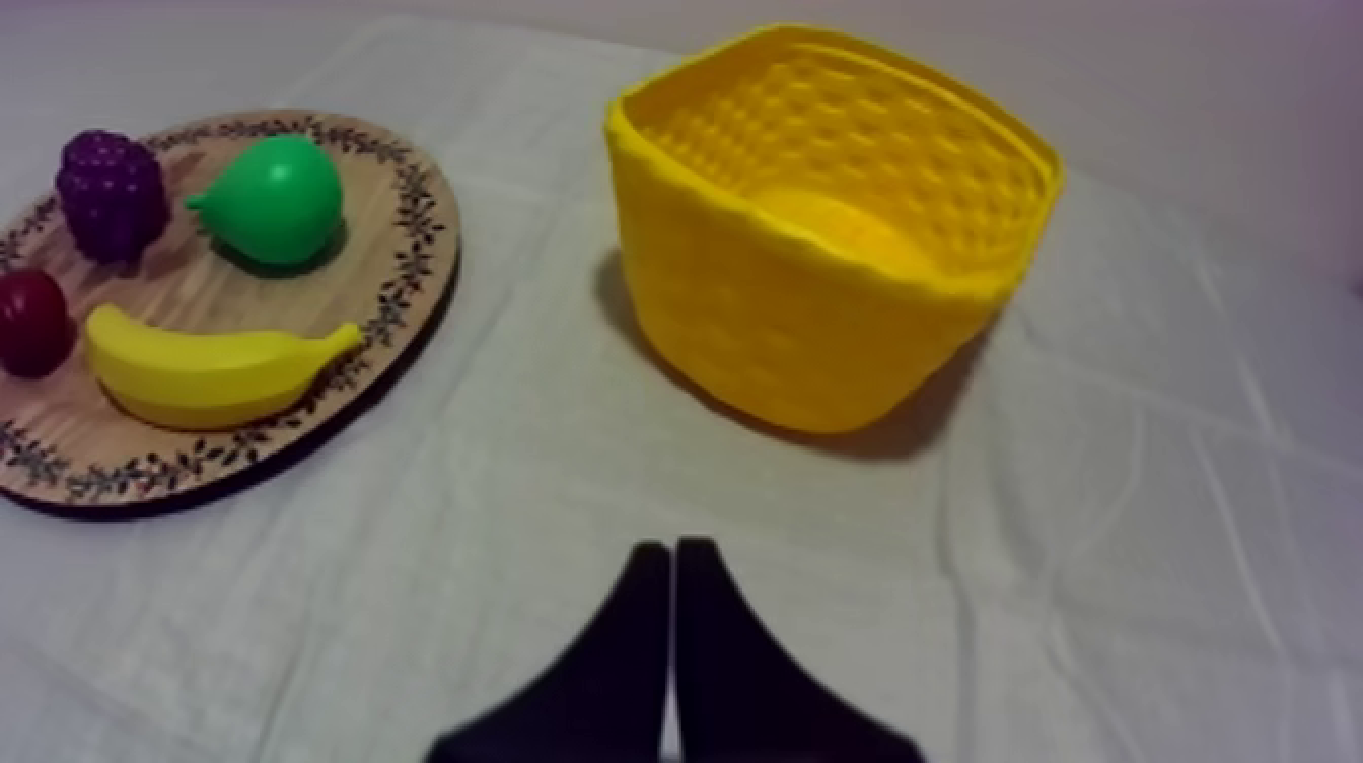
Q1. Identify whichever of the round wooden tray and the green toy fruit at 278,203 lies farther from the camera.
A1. the green toy fruit

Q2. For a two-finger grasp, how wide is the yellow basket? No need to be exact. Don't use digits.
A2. six inches

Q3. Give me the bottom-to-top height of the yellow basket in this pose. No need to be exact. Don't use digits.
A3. four inches

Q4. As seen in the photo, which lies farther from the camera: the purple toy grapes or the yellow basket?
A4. the yellow basket

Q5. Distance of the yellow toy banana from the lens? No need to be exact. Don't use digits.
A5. ten inches

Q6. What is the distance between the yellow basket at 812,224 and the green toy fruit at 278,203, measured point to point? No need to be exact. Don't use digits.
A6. eleven inches

